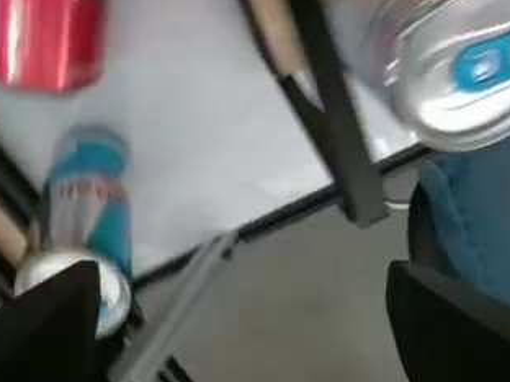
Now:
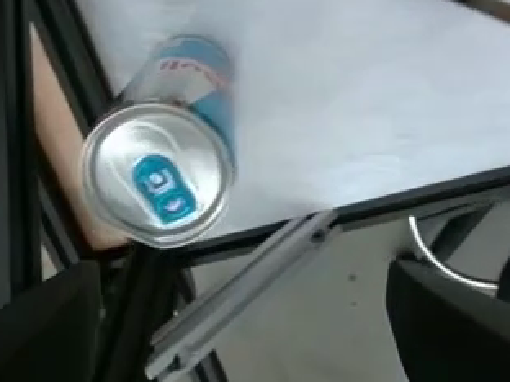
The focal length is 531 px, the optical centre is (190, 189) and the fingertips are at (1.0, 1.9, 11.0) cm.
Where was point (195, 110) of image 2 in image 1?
[92, 244]
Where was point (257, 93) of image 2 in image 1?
[150, 155]
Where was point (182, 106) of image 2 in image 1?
[81, 248]
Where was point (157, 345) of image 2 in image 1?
[114, 379]
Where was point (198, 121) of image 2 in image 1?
[96, 255]
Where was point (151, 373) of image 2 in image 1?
out of view
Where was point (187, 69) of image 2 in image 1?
[80, 194]
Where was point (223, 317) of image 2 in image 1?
[166, 336]
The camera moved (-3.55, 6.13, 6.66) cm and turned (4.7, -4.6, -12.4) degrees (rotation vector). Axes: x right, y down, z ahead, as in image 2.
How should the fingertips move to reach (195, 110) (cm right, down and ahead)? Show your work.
Same point in image 1: (92, 244)
Lens distortion: small
Corrected for the turn = (92, 244) rotated by (-4.7, 4.6, 12.4) degrees = (120, 269)
Shift in y = 269 − 110 = 159 px
Pixels from centre = 269 − 189 = 80 px
Depth = (focal length × move down − pixels from centre × move ahead) ÷ shift = (531 × 6.13 − 80 × 6.66) ÷ 159 = (3255.03 − 532.8) ÷ 159 = 2722.23 ÷ 159 = 17.1 cm
Right of the camera = (x − centre x) × depth ÷ focal length = (195 − 190) × 17.1 ÷ 531 = 0.2 cm
Down from the camera = (y − centre y) × depth ÷ focal length = (110 − 189) × 17.1 ÷ 531 = -2.5 cm
Offset = (right, down, depth) − fingertips = (0.2, -2.5, 17.1) − (1.0, 1.9, 11.0) = (-0.8, -4.4, 6.1) cm
Between the fingers? no
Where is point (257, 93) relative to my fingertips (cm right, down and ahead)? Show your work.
Same point in image 1: (150, 155)
Lens distortion: small
Corrected for the turn = (150, 155) rotated by (-4.7, 4.6, 12.4) degrees = (196, 195)
Shift in y = 195 − 93 = 102 px
Pixels from centre = 195 − 189 = 6 px
Depth = (focal length × move down − pixels from centre × move ahead) ÷ shift = (531 × 6.13 − 6 × 6.66) ÷ 102 = (3255.03 − 39.96) ÷ 102 = 3215.07 ÷ 102 = 31.5 cm
Right of the camera = (x − centre x) × depth ÷ focal length = (257 − 190) × 31.5 ÷ 531 = 4.0 cm
Down from the camera = (y − centre y) × depth ÷ focal length = (93 − 189) × 31.5 ÷ 531 = -5.7 cm
Offset = (right, down, depth) − fingertips = (4.0, -5.7, 31.5) − (1.0, 1.9, 11.0) = (3.0, -7.6, 20.5) cm
Between the fingers? no
